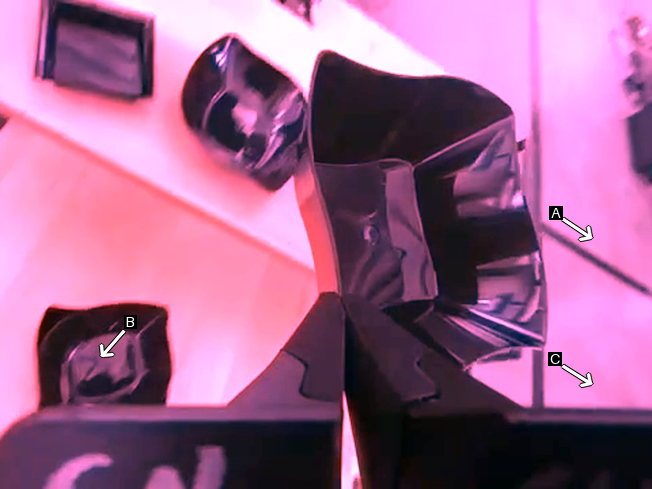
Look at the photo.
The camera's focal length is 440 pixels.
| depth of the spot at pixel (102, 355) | 29.5 cm. |
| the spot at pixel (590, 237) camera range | 231.2 cm. |
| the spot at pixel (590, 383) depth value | 193.5 cm. |
